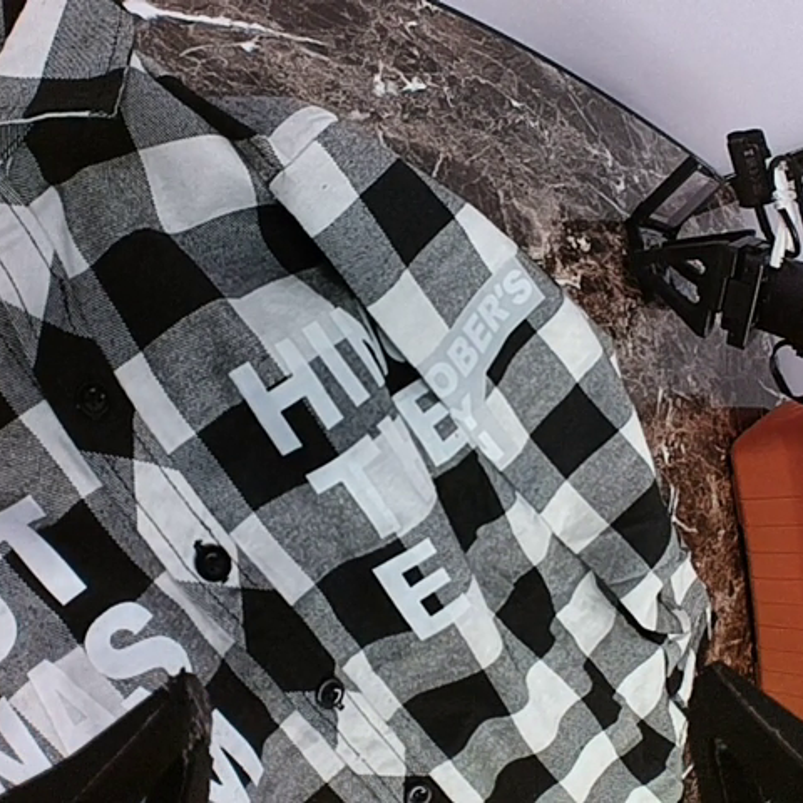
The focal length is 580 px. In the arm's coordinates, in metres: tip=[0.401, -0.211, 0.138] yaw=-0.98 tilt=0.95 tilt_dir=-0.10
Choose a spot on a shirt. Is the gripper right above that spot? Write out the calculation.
Shirt: at (273, 434)
Where the gripper would land: (226, 631)
Error right in the image ~ 0.012 m
Error up in the image ~ 0.069 m
Image right, in the arm's axes = (cos(yaw), sin(yaw)) = (cos(-0.98), sin(-0.98)) = (0.557, -0.830)
Image up, in the arm's axes = (-sin(yaw), cos(yaw)) = (0.830, 0.557)
Move = error right * image right + error up * image up = 0.012 * (0.557, -0.830) + 0.069 * (0.830, 0.557) = (0.064, 0.028) m
Target = tip + move = (0.401, -0.211) + (0.064, 0.028) = (0.465, -0.183) m
Distance to move = sqrt(0.064**2 + 0.028**2) = 0.070 m
Lined up (within 0.02 m)? 0.070 >= 0.02, so no
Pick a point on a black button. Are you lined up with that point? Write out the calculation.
Black button: at (213, 564)
Where the gripper would land: (226, 631)
Error right in the image ~ -0.005 m
Error up in the image ~ 0.024 m
Image right, in the arm's axes = (cos(yaw), sin(yaw)) = (cos(-0.98), sin(-0.98)) = (0.557, -0.830)
Image up, in the arm's axes = (-sin(yaw), cos(yaw)) = (0.830, 0.557)
Move = error right * image right + error up * image up = -0.005 * (0.557, -0.830) + 0.024 * (0.830, 0.557) = (0.017, 0.018) m
Target = tip + move = (0.401, -0.211) + (0.017, 0.018) = (0.418, -0.193) m
Distance to move = sqrt(0.017**2 + 0.018**2) = 0.025 m
Lined up (within 0.02 m)? 0.025 >= 0.02, so no
